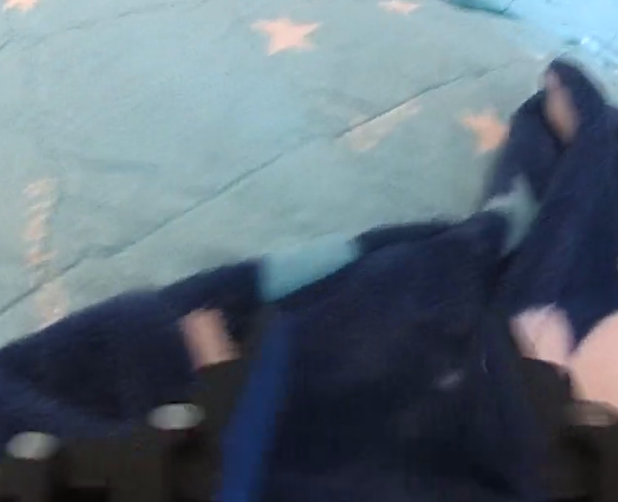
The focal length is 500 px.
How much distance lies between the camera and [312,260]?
0.14 meters

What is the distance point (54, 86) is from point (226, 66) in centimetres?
6.7

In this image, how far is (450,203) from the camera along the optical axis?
0.18m

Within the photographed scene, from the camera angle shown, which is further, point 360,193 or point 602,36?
point 602,36

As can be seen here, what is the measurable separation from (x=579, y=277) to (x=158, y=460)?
0.12 meters

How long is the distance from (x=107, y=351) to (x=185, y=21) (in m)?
0.14

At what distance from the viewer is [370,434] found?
0.11 m

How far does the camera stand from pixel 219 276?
12.8cm

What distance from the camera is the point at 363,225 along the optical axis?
0.17 metres

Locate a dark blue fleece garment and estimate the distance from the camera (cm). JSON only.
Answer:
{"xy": [406, 399], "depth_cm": 11.7}

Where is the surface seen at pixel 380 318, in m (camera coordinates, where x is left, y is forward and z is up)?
(-0.018, 0.130, -0.018)

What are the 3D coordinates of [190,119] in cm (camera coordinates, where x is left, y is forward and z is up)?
(4.2, 16.8, 4.5)

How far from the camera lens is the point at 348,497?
9.9cm

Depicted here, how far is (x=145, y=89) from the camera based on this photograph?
16.8 cm

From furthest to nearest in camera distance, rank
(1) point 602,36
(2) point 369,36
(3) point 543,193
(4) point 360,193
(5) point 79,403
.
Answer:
(1) point 602,36, (2) point 369,36, (4) point 360,193, (3) point 543,193, (5) point 79,403

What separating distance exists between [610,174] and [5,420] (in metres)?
0.18

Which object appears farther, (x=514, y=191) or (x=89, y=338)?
(x=514, y=191)

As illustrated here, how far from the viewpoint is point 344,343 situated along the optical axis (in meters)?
0.12

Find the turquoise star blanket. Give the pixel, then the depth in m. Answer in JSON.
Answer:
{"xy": [80, 50], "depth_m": 0.169}
